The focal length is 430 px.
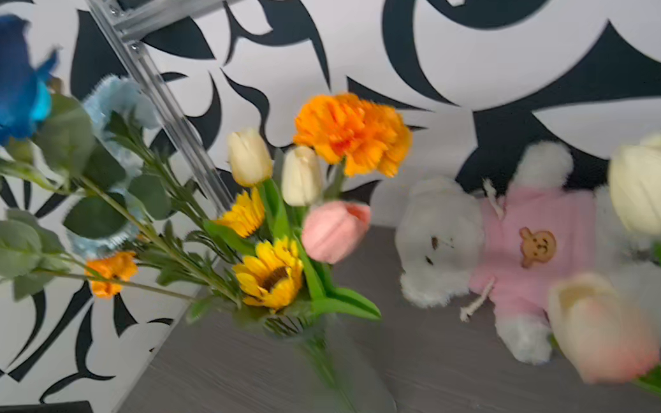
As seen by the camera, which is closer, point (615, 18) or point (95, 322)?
point (615, 18)

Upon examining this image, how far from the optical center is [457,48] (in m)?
0.508

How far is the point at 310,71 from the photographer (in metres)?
0.597

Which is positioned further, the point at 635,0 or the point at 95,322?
the point at 95,322

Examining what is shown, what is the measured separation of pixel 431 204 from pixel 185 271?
12.98 inches

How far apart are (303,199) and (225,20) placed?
36.5 cm

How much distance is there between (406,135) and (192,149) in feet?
1.902

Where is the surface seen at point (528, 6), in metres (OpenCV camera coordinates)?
(0.173, -0.171, 0.456)

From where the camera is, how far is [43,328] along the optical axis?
1.872 feet

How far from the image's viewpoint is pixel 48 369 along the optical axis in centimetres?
57.8

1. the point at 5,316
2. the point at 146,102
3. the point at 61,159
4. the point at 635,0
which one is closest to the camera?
the point at 61,159

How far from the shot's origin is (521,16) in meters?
0.463

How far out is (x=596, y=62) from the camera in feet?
1.534

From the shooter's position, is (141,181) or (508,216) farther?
(508,216)

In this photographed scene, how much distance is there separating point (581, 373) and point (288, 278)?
0.203m

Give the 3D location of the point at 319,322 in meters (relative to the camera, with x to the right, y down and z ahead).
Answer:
(-0.013, 0.094, 0.376)

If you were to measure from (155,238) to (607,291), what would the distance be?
0.238 metres

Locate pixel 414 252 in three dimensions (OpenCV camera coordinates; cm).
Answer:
(9.4, 5.4, 55.6)

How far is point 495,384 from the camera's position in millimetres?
496

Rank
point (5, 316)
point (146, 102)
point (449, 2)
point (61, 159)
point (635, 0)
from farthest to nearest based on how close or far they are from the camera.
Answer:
point (5, 316), point (449, 2), point (635, 0), point (146, 102), point (61, 159)

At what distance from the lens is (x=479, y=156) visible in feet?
1.927

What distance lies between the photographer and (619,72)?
0.467 m

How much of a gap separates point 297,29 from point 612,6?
0.307m
